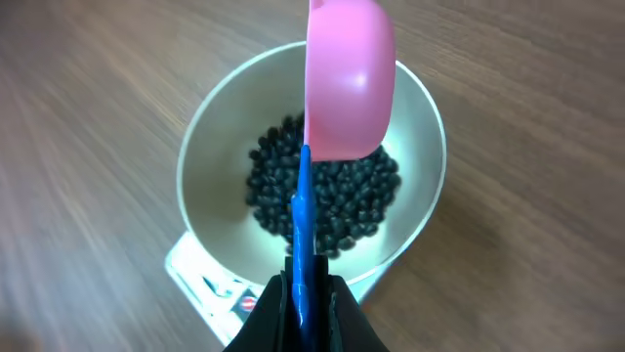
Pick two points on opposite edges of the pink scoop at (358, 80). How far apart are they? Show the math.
True size ≈ 3.4 cm
Edge pixels: (306, 80), (394, 80)
Apparent size = 394 - 306 = 88 px
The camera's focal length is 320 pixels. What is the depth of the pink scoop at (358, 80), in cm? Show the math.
Distance from the camera = focal length · true size / apparent size = 320 · 3.4 / 88 = 12.4 cm
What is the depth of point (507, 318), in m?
0.22
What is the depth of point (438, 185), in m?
0.17
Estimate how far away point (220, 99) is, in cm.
23.0
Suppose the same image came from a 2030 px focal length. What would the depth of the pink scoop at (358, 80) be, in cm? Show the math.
Distance from the camera = focal length · true size / apparent size = 2030 · 3.4 / 88 = 78.4 cm
